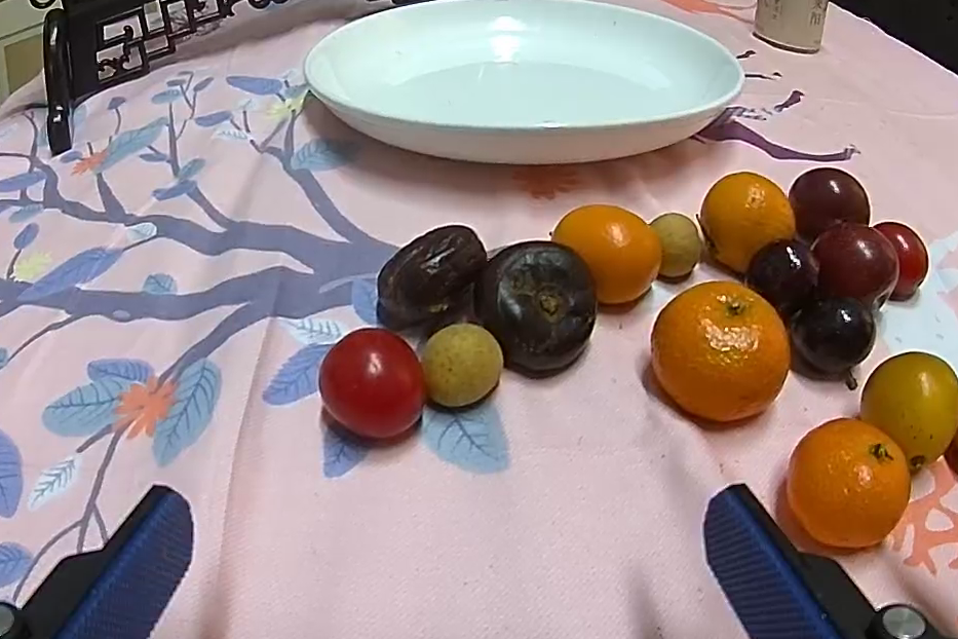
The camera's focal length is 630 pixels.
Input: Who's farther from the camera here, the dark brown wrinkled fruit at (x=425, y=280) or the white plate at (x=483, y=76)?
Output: white plate
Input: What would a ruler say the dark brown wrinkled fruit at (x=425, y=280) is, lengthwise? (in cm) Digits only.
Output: 4.2
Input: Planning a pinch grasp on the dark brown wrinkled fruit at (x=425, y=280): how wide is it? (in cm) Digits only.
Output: 2.7
